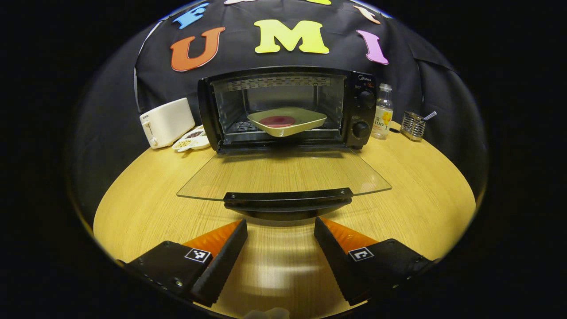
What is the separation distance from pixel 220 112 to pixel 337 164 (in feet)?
0.819

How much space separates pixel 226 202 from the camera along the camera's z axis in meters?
0.129

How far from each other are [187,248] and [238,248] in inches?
2.03

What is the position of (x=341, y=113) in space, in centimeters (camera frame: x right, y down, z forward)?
(10.8, -10.1, 22.8)

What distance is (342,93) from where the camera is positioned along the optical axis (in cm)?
20.5

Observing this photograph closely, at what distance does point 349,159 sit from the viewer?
255 mm

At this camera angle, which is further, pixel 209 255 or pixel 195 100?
pixel 195 100

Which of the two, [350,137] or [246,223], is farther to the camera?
[350,137]

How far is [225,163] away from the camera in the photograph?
10.51 inches

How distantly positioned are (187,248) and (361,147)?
13.40 inches

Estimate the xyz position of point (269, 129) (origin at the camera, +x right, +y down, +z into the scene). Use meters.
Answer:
(-0.021, -0.063, 0.229)

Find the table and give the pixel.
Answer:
[421, 195]

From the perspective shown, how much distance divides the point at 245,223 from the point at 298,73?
0.815 feet

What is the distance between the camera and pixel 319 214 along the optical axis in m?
0.136

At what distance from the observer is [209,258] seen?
0.063 m

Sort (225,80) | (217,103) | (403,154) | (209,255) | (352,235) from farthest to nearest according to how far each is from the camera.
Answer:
1. (403,154)
2. (217,103)
3. (225,80)
4. (352,235)
5. (209,255)

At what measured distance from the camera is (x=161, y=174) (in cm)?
24.0

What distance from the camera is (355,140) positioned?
25.0 centimetres
